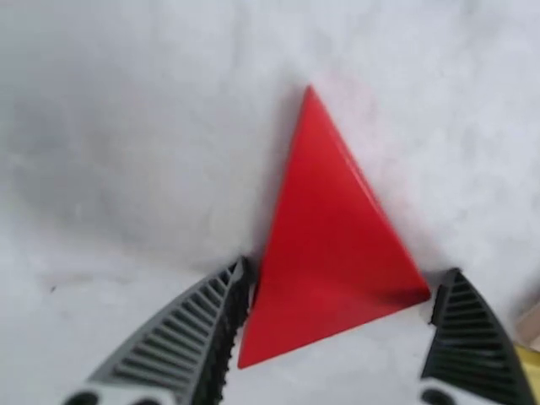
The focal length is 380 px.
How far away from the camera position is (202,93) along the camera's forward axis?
0.297 feet

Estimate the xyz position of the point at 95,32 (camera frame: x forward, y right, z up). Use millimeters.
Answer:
(85, -39, 38)

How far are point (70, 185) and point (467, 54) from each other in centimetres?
10.4

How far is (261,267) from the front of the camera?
0.376ft

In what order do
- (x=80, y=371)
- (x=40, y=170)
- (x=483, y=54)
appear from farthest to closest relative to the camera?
(x=80, y=371) → (x=40, y=170) → (x=483, y=54)

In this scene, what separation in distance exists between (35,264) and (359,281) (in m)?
0.103

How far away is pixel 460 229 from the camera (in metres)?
0.104

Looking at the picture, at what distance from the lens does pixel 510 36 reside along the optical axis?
79 millimetres

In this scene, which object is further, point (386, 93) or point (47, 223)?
point (47, 223)

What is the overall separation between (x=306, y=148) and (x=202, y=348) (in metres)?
0.053

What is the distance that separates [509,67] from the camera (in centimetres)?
8.2

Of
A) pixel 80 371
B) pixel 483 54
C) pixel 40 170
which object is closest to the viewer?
pixel 483 54

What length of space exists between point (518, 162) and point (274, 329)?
85 mm

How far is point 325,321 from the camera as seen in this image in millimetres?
122

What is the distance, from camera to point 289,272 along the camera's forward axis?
11.4 centimetres

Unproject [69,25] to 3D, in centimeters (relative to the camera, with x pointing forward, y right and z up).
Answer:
(8.5, -4.4, 3.9)

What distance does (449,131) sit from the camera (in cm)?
9.1

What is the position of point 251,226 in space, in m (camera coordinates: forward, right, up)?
(0.110, -0.005, -0.007)

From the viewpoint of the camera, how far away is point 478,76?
0.275ft

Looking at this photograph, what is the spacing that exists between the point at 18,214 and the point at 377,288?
0.357 ft

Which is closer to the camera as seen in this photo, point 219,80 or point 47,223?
point 219,80

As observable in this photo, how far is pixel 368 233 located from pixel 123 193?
6.9 cm
